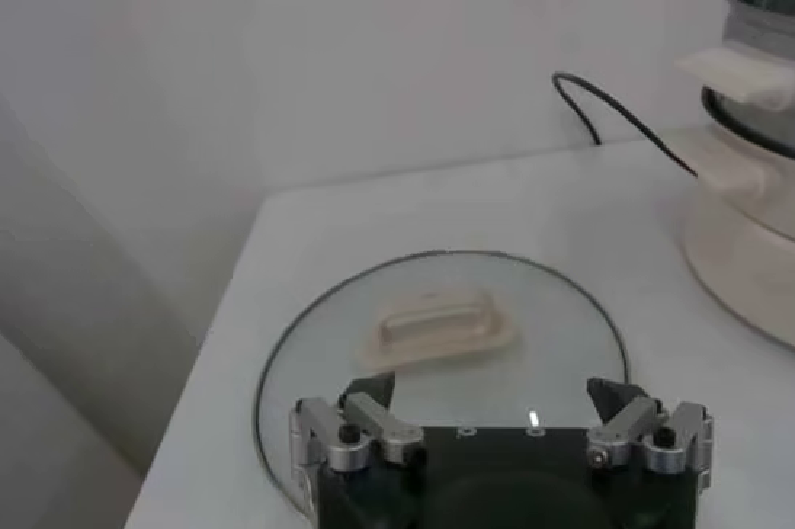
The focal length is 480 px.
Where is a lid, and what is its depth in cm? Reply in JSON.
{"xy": [509, 334], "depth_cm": 34.9}
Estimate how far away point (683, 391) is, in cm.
33.5
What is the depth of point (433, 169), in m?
0.640
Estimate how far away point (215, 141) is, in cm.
58.0
